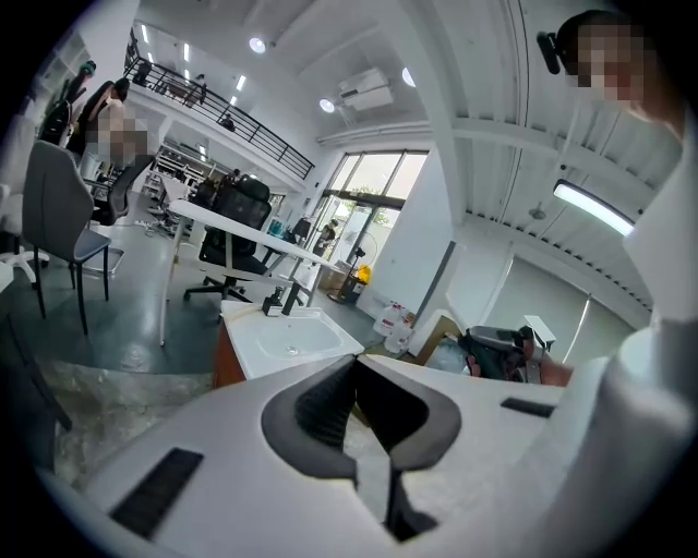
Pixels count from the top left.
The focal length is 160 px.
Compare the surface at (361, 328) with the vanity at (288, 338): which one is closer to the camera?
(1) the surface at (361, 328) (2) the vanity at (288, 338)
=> 2
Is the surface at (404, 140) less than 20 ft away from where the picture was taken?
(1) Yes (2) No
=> 1
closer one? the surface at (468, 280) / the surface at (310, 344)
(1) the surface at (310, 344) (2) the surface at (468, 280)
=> 1
